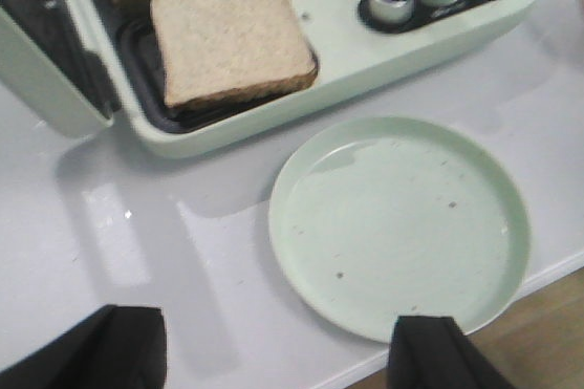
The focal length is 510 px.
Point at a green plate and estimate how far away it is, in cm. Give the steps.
Position in the image: (398, 219)
Edge pixels: (272, 240), (525, 214)
Apparent size = sqrt((525 - 272)^2 + (240 - 214)^2) = 254 px
Actual size ≈ 18.3 cm
Depth = focal length * actual size / apparent size = 510 * 18.3 / 254 = 36.7 cm
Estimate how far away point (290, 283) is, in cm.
35.5
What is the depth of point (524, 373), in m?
1.111
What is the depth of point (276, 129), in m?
0.431
